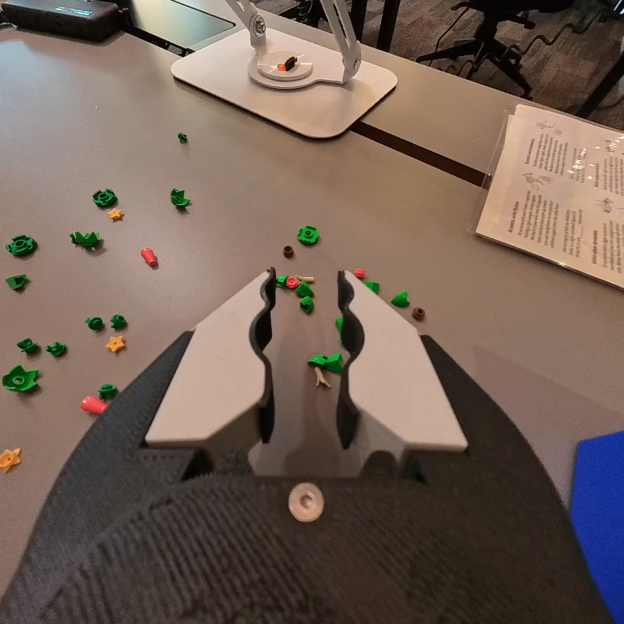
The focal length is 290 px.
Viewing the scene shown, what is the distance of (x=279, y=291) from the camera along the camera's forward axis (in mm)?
196

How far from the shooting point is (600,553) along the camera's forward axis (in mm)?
122

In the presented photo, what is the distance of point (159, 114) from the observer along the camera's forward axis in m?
0.283

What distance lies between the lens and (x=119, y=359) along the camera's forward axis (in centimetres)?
17.0

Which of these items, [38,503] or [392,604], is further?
[38,503]

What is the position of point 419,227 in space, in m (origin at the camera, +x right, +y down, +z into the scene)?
(0.084, -0.067, 0.227)

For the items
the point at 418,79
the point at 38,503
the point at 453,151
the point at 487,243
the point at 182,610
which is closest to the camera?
the point at 182,610

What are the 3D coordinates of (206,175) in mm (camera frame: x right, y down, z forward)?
(-90, -118, 245)

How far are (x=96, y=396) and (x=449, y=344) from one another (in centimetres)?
20.5

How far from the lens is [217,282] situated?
0.646ft

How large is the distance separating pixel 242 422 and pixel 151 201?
0.741 feet

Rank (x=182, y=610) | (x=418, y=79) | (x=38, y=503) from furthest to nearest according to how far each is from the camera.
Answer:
(x=418, y=79) → (x=38, y=503) → (x=182, y=610)

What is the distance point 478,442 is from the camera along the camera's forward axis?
0.065 meters

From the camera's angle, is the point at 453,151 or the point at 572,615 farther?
the point at 453,151

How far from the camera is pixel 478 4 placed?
4.423 ft

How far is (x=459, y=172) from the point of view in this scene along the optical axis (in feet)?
0.855

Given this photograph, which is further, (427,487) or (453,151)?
(453,151)

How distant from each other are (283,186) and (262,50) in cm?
23.2

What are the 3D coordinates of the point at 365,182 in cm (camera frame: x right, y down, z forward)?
(4.6, -11.4, 25.0)

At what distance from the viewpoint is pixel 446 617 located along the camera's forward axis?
1.61 inches

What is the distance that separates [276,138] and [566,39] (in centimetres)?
320.2

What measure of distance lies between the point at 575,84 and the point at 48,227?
9.006ft

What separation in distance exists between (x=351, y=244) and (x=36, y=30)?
0.505m
